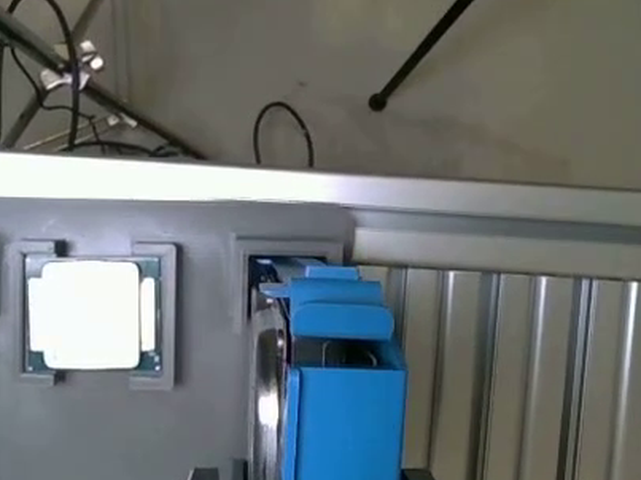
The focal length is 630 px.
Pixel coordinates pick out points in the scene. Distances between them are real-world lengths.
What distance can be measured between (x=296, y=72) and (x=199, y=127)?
0.626 ft

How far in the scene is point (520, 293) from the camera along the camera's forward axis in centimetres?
27.7

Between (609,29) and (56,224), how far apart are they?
1134mm

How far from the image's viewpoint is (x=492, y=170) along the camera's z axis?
110.7cm

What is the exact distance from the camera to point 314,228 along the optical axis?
0.847 ft

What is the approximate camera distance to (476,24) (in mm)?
1108

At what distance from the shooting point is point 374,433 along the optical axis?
0.107m

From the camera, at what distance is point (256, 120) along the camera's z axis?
1.064m

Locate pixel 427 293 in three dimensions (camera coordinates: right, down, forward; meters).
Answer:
(0.045, 0.023, 0.273)

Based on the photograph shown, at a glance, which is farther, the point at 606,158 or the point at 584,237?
the point at 606,158

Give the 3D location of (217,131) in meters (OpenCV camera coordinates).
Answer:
(-0.177, -0.185, 1.057)

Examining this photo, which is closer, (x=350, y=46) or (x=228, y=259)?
(x=228, y=259)

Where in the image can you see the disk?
(266, 461)

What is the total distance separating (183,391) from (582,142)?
1035 millimetres

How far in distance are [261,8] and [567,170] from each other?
595 millimetres

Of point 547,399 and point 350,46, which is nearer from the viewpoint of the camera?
point 547,399

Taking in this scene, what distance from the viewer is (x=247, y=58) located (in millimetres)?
1065

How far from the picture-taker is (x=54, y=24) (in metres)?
1.011
